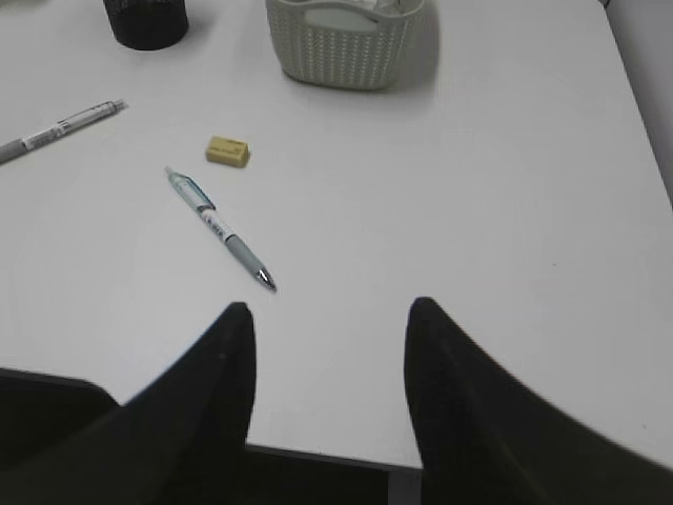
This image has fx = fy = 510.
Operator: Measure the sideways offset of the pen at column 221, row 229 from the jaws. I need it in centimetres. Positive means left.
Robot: 8.1
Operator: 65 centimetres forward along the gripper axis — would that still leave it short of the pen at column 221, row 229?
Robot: No
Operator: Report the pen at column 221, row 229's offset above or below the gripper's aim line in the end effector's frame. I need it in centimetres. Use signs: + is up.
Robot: -8.7
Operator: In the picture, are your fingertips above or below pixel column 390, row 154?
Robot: Below
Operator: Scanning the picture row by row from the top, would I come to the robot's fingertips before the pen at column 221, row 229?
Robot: No
